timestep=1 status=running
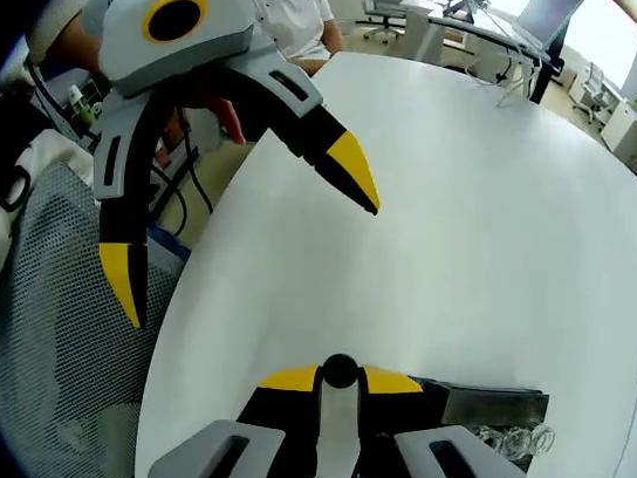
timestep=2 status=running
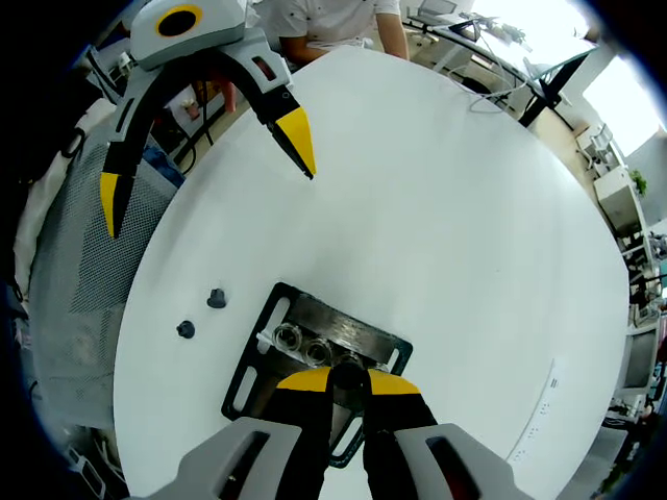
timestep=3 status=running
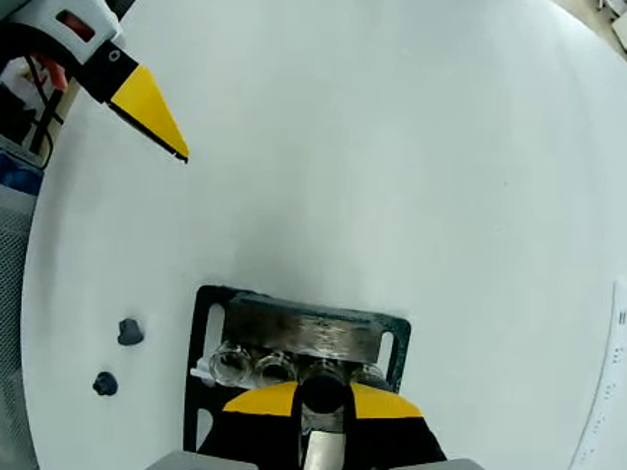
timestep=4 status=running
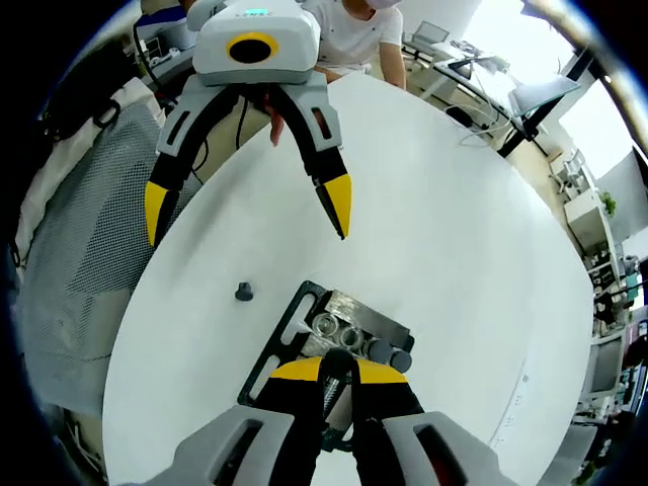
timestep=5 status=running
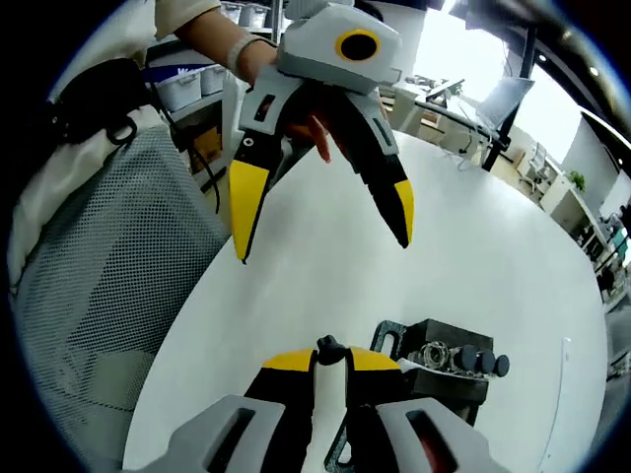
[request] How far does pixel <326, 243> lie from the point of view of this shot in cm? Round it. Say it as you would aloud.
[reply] twenty-three centimetres
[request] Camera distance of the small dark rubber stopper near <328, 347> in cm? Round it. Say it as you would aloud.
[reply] twelve centimetres
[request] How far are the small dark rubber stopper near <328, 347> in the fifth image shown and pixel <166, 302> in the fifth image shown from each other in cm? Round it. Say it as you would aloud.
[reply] twenty centimetres
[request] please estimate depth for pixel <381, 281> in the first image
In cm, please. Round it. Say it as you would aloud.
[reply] eighteen centimetres
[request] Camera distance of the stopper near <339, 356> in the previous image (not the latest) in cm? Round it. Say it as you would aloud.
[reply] twelve centimetres
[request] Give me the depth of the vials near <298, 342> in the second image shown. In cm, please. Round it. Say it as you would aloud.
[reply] fourteen centimetres
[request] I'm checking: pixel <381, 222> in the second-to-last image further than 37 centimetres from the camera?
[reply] no
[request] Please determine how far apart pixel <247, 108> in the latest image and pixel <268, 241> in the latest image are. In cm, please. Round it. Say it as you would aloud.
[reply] fifteen centimetres
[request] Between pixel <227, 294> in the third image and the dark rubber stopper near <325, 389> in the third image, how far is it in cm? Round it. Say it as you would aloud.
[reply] nine centimetres
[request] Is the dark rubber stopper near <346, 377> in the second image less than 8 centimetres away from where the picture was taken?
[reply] no
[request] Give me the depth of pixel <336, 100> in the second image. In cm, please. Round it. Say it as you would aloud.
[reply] twenty-six centimetres
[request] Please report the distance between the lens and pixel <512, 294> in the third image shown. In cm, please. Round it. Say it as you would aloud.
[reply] twenty centimetres
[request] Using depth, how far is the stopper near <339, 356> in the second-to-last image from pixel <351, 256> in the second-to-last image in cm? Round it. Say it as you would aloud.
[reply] thirteen centimetres
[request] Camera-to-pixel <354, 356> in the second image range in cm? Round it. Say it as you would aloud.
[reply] fourteen centimetres
